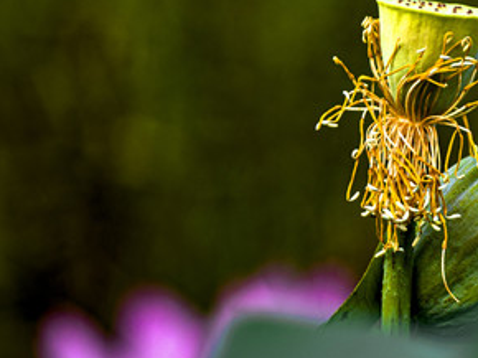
The green stem at (398, 287) — how wide is it in reality, in mm? No need to be exact.
Answer:
8 mm.
Length of the straight line joining the green stem at (398, 287) and the green seed pod at (429, 45)?
A. 33 mm
B. 77 mm
C. 50 mm
Answer:
B
